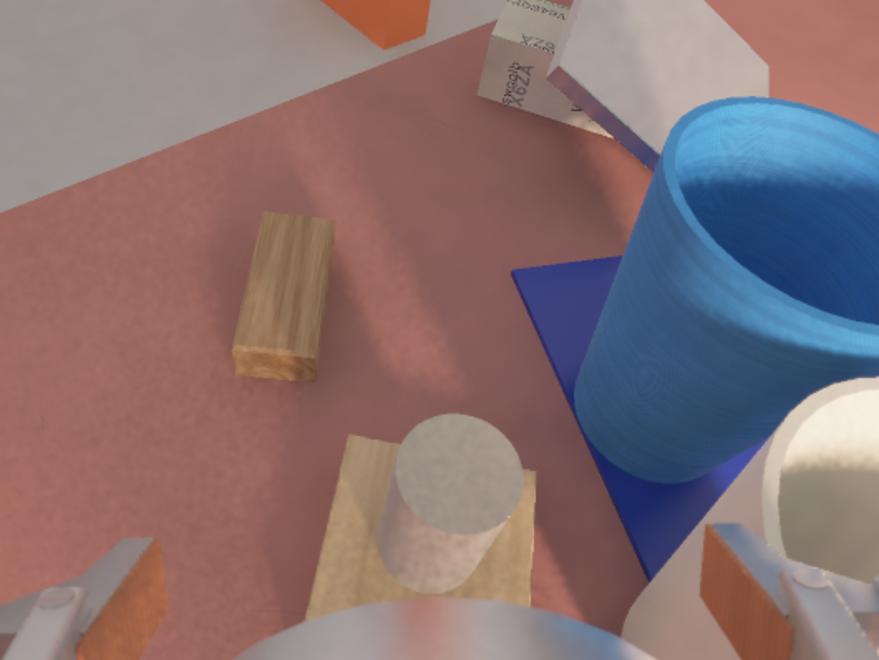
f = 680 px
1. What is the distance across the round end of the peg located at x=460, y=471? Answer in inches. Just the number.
1.2
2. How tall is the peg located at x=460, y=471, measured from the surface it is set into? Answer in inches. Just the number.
1.9
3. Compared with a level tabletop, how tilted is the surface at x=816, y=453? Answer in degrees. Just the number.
83
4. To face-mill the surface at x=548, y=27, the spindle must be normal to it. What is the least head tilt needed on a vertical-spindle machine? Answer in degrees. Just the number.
0
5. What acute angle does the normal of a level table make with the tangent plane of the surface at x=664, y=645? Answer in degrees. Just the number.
7
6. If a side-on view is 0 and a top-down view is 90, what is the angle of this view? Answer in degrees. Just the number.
53
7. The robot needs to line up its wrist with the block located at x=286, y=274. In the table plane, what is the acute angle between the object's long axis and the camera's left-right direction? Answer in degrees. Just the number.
89
